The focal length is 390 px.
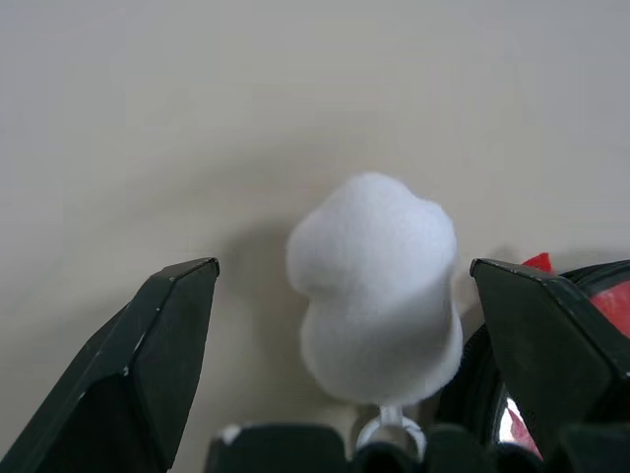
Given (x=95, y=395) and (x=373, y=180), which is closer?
(x=95, y=395)

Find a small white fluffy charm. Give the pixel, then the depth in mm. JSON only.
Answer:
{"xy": [380, 287], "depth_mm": 88}

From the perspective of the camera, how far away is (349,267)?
0.089 metres

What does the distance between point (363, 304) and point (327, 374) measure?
0.068ft

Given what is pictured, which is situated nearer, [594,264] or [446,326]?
[446,326]

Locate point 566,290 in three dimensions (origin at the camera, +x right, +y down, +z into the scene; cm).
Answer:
(4.8, 1.0, 7.2)

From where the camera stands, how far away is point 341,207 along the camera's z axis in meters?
0.094

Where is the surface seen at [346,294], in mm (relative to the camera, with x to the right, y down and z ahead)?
(7, 13, 89)

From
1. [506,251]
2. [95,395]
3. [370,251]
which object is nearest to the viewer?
[95,395]

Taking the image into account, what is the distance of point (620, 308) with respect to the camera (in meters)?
0.121

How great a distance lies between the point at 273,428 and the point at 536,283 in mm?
57

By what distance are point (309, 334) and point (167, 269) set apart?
0.124 feet

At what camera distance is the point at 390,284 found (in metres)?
0.088

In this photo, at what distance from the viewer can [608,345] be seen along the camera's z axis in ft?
0.199

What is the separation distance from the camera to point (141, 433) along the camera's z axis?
62 mm

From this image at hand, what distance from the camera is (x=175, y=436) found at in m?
0.070

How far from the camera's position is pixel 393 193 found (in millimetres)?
94

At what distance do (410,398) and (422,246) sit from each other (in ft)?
0.120
